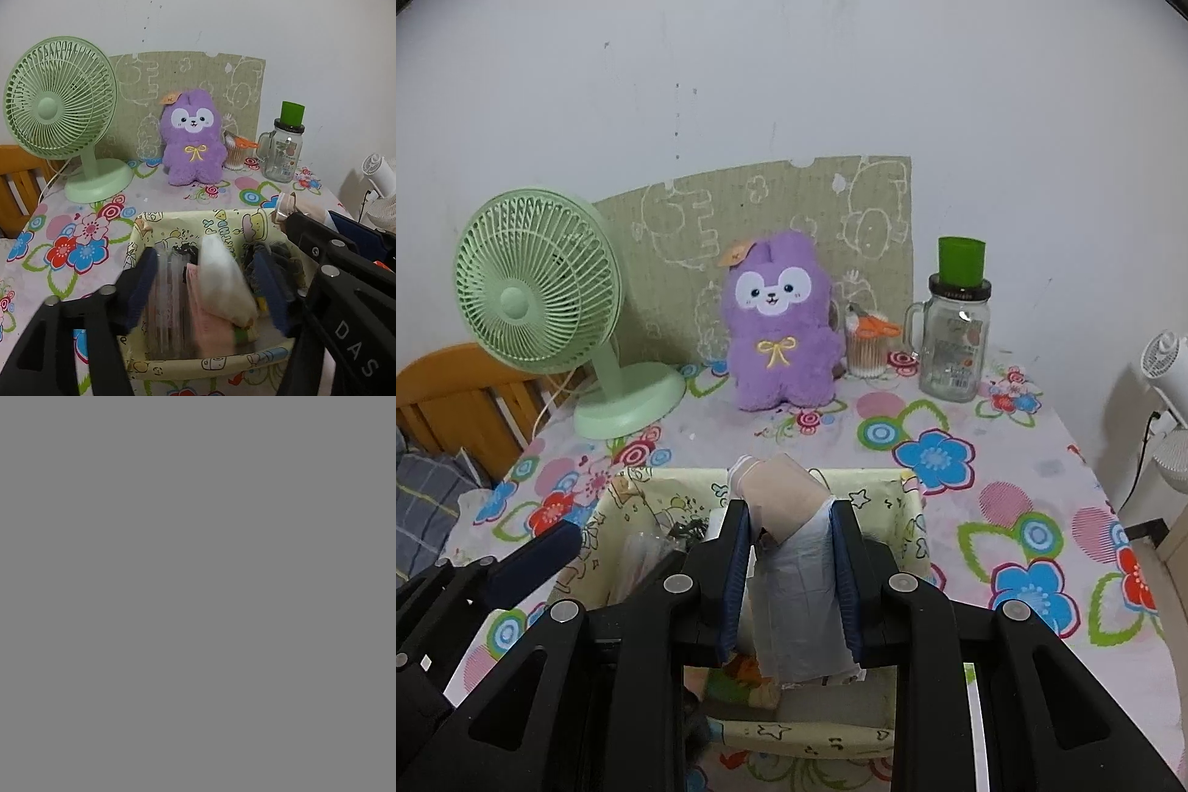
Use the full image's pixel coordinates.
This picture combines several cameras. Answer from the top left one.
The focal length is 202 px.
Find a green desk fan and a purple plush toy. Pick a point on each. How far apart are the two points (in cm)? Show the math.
Green desk fan: pixel (59, 101), depth ≈ 20.9 cm
Purple plush toy: pixel (191, 139), depth ≈ 39.4 cm
Offset across the image ≈ 18.3 cm
Depth offset = 39.4 - 20.9 = 18.5 cm
Straight-line distance = √(offset across the image² + depth offset²) = √(18.3² + 18.5²) = 26.0 cm
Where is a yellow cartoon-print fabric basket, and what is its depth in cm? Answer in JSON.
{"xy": [190, 220], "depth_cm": 21.0}
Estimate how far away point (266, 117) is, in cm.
50.3
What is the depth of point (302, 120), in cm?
51.7
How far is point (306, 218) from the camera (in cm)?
10.9
